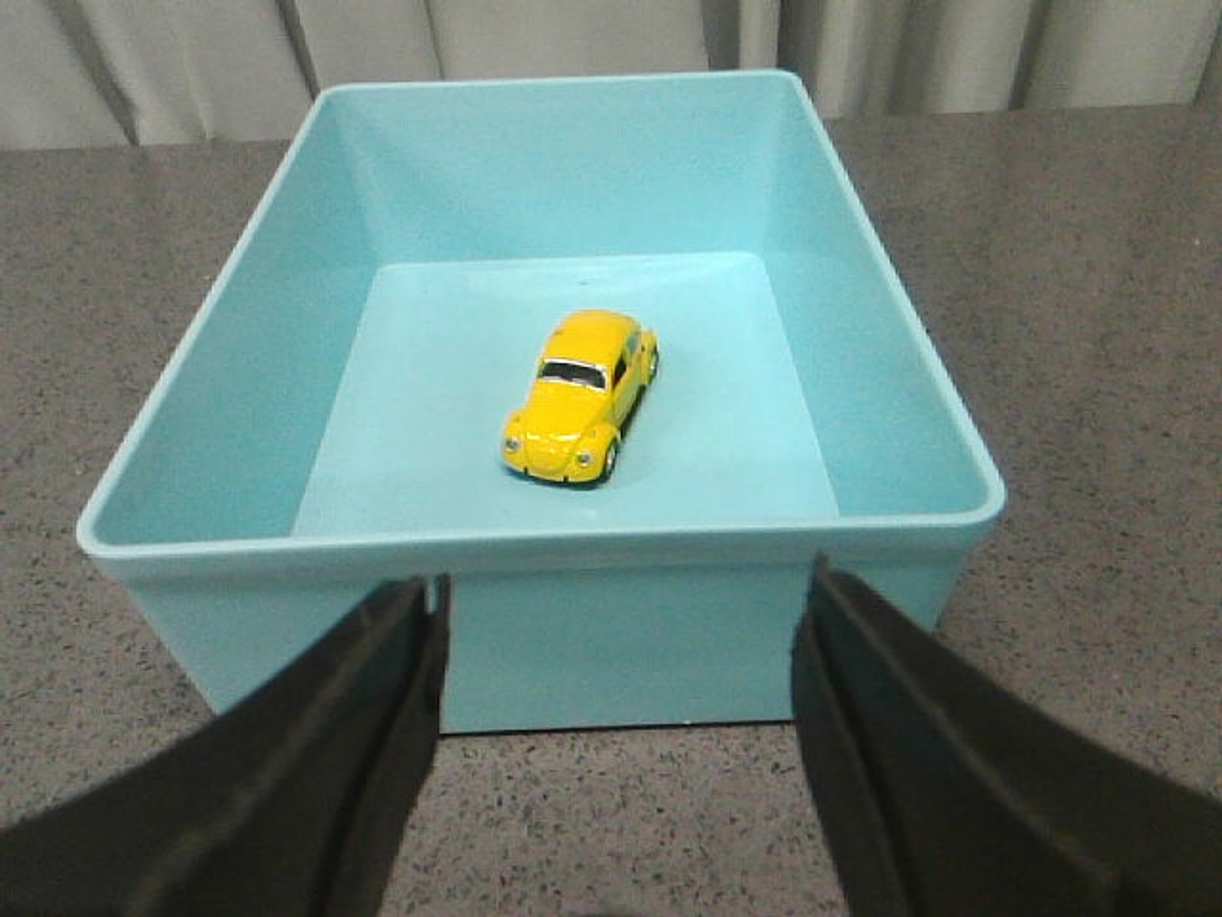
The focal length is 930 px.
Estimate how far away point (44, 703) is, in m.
0.320
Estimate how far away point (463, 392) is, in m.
0.441
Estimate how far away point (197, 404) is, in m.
0.302
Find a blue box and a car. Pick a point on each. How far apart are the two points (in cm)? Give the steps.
Blue box: at (308, 459), depth ≈ 39.6 cm
Car: at (596, 367), depth ≈ 39.1 cm
Offset in the image plane ≈ 12.8 cm
Depth offset = 39.6 - 39.1 = 0.5 cm
Straight-line distance = √(offset in the image plane² + depth offset²) = √(12.8² + 0.5²) = 12.8 cm
